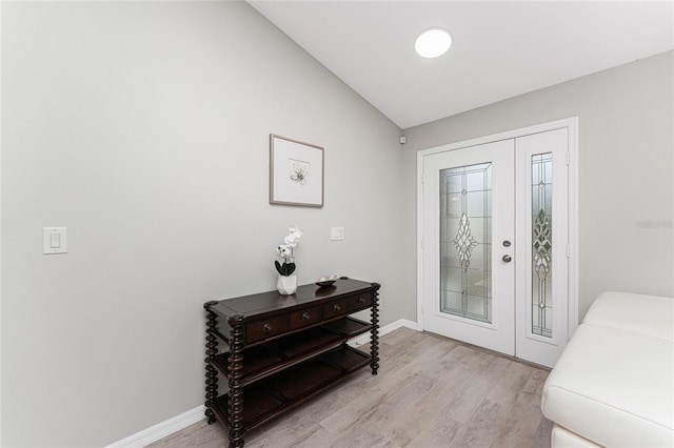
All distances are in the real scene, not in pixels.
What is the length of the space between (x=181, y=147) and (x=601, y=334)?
252 centimetres

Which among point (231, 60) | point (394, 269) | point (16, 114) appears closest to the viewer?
point (16, 114)

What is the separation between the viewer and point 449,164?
9.78 feet

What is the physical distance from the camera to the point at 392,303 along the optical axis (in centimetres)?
322

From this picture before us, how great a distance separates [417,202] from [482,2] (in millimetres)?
1877

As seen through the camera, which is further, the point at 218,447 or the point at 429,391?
the point at 429,391

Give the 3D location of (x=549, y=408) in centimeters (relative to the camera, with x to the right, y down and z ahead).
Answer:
(80, 70, 106)

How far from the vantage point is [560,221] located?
232 cm

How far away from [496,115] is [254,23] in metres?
2.26

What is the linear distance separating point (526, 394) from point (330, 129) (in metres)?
2.60

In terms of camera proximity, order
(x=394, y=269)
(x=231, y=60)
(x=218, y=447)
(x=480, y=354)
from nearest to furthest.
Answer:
(x=218, y=447), (x=231, y=60), (x=480, y=354), (x=394, y=269)

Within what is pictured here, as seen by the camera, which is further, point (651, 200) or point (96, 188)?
point (651, 200)

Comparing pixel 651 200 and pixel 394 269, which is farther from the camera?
pixel 394 269

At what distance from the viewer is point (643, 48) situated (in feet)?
6.31

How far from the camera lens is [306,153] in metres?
2.35

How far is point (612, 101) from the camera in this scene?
210 centimetres

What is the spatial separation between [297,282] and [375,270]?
3.40 ft

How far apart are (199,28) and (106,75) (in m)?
0.66

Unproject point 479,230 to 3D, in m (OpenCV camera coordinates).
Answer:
(1.43, 0.07, 2.79)

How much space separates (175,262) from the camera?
1.68m

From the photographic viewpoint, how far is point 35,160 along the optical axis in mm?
1283

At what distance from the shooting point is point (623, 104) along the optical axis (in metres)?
2.06

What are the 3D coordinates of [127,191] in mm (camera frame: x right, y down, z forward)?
(-1140, -175, 1524)
